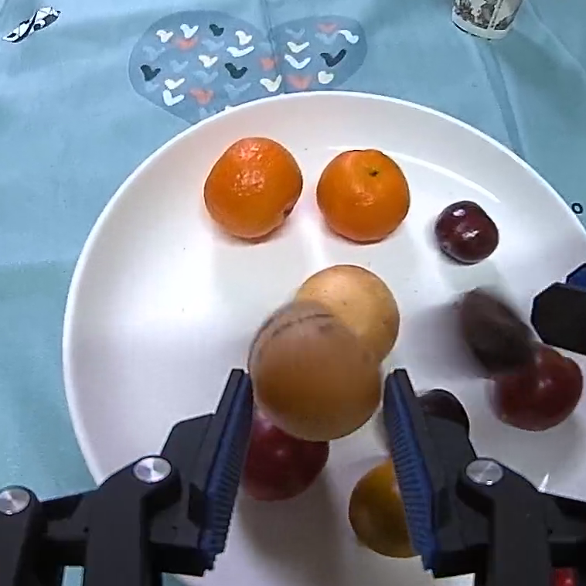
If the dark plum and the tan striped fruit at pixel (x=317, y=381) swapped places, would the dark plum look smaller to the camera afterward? no
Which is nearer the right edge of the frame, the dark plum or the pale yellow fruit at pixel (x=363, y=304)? the dark plum
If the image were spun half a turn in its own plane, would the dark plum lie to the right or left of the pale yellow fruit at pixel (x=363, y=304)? left
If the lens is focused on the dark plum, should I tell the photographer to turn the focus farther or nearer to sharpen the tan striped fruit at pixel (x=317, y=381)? nearer
